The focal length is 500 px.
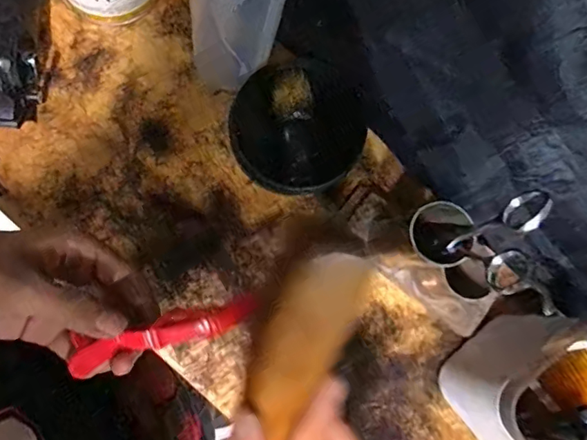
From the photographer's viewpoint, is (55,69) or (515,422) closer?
(515,422)

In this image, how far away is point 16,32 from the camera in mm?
347

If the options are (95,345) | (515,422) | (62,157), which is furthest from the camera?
(62,157)

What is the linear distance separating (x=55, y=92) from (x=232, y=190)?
0.544 ft

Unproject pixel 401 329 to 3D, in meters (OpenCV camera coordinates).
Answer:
(0.078, 0.081, 0.401)

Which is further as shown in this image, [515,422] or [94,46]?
[94,46]

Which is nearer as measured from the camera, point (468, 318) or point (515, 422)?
point (515, 422)

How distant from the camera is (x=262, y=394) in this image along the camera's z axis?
25.4 centimetres

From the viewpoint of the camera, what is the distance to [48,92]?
371 millimetres

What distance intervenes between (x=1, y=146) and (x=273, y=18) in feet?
0.77

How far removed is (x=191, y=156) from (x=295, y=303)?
0.649 ft

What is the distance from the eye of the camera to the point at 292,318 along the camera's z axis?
0.24 metres

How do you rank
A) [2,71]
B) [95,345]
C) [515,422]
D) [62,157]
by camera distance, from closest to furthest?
[95,345]
[515,422]
[2,71]
[62,157]

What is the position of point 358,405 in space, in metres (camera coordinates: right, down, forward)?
(0.043, 0.132, 0.381)

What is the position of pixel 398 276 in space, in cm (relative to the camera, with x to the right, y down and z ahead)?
(7.4, 4.0, 39.0)

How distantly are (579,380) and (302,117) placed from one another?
0.801 ft

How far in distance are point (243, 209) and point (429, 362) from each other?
179 mm

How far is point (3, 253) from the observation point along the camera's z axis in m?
0.26

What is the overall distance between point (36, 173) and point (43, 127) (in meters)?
0.04

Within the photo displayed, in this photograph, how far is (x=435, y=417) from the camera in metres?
0.40

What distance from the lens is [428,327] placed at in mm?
405

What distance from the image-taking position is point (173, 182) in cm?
38.6

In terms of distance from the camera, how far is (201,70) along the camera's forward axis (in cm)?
39.8
